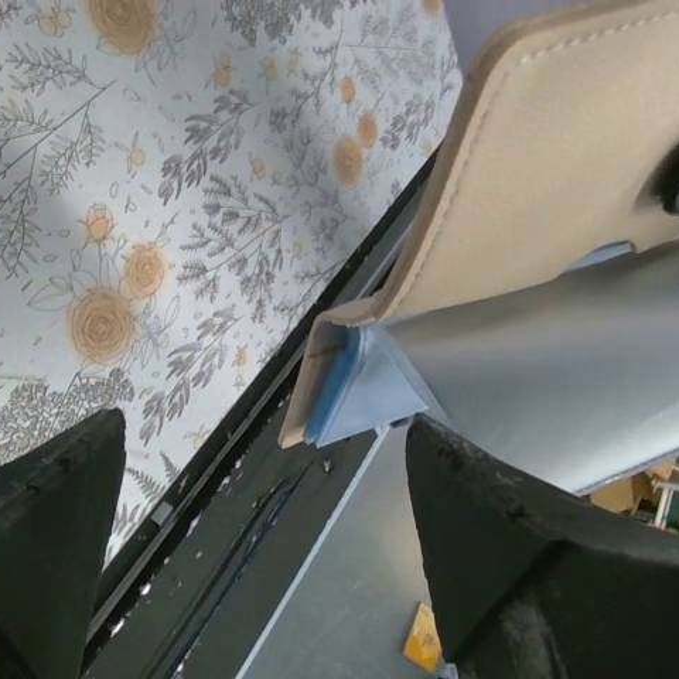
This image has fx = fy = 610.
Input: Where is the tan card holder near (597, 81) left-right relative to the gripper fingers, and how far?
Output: right by 0.047 meters
